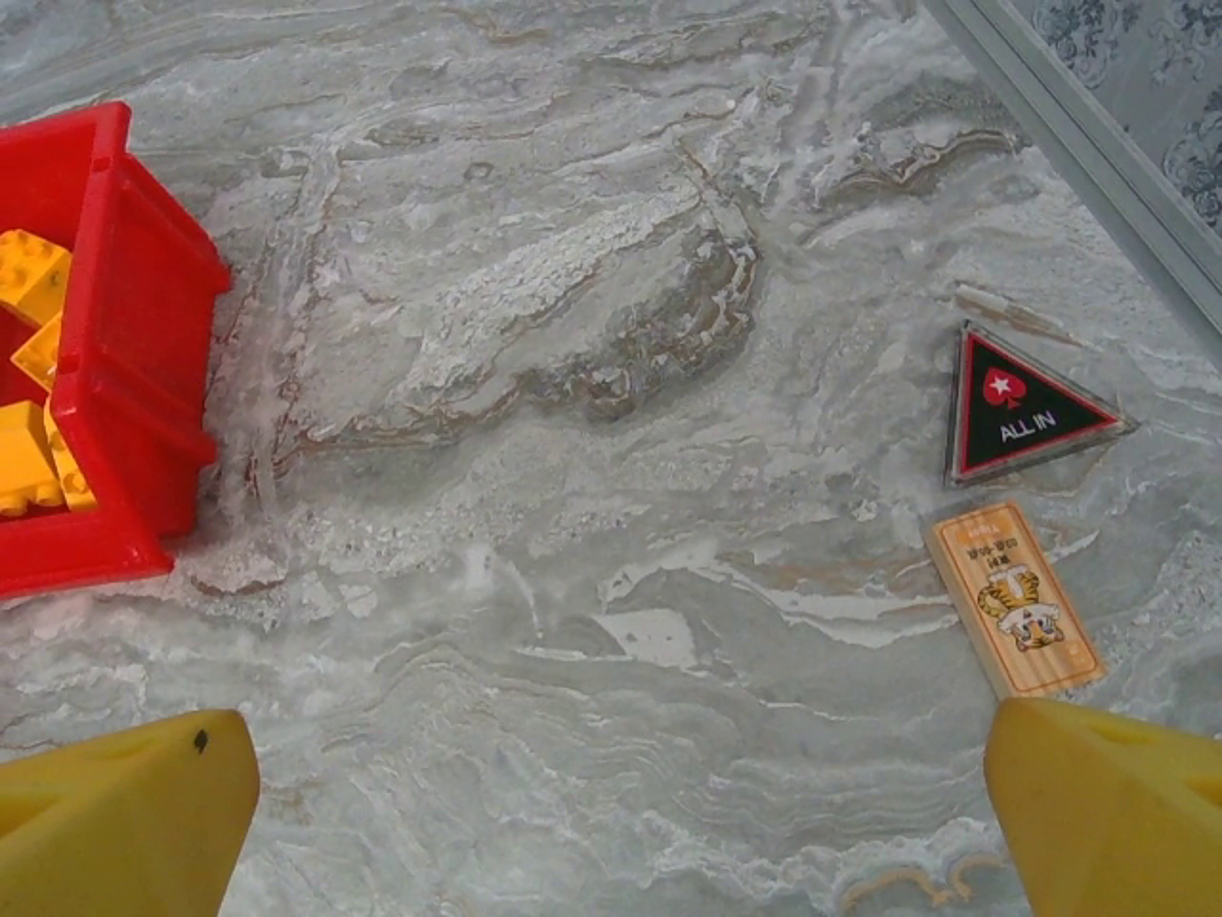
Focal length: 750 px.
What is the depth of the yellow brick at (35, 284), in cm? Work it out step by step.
Real size ≈ 3.8 cm
Edges: (35, 235), (35, 325)
Size in pixels = 325 − 235 = 90 px
Distance = focal length × real size / size in pixels = 750 × 3.8 / 90 = 31.7 cm
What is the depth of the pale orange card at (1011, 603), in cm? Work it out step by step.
Real size ≈ 3.1 cm
Edges: (967, 625), (1056, 581)
Size in pixels = √((1056 − 967)² + (625 − 581)²) = 99 px
Distance = focal length × real size / size in pixels = 750 × 3.1 / 99 = 23.5 cm
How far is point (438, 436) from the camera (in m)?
0.302
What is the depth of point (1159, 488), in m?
0.255
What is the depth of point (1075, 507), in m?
0.257
